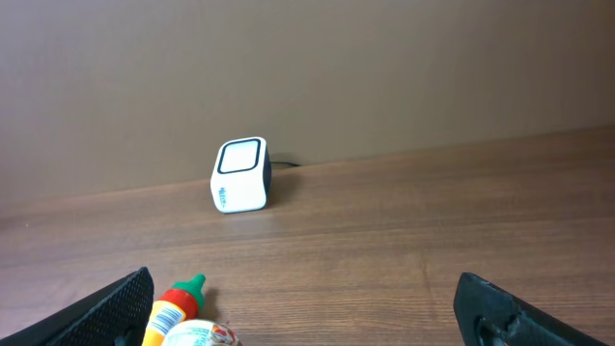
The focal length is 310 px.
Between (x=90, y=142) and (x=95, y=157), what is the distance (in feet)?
0.112

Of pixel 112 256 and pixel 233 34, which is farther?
pixel 233 34

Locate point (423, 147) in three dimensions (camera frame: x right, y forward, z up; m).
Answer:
(0.226, 0.614, 0.050)

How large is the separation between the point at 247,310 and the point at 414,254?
0.197m

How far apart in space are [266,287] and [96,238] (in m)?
0.366

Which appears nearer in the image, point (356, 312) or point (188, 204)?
point (356, 312)

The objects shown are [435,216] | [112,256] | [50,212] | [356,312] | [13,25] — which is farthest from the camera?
[50,212]

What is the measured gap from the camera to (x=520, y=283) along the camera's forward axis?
302 mm

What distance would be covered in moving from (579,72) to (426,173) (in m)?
0.313

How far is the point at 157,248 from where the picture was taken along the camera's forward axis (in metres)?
0.468

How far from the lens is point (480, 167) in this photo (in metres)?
0.513

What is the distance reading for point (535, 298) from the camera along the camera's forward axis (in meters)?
0.286

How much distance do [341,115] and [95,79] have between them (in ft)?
1.590

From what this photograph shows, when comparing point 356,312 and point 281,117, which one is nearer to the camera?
point 356,312

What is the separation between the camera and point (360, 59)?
54.9 cm

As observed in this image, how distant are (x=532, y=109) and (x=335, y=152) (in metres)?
0.364

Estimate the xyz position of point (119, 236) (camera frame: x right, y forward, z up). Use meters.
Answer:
(-0.320, 0.526, -0.107)

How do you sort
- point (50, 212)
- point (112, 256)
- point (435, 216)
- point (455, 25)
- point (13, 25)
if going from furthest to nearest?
point (50, 212), point (13, 25), point (455, 25), point (112, 256), point (435, 216)

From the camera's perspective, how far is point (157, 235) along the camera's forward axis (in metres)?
0.506

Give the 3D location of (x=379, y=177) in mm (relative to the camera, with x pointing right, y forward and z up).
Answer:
(126, 547, -7)

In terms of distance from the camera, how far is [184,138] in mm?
644

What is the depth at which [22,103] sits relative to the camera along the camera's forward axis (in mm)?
635

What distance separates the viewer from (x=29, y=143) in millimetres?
677
